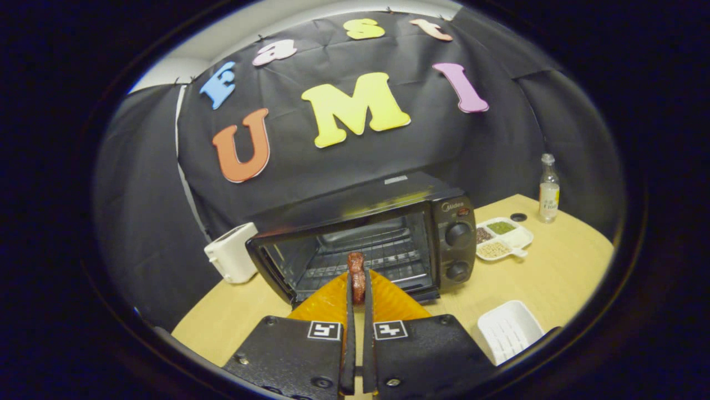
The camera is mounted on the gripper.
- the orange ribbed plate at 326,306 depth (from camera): 84 mm.
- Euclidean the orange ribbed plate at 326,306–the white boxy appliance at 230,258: 481 mm.
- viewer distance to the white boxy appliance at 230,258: 388 mm.
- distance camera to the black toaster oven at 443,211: 192 mm.
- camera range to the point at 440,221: 197 mm.
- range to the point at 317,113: 550 mm.
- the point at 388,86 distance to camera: 515 mm.
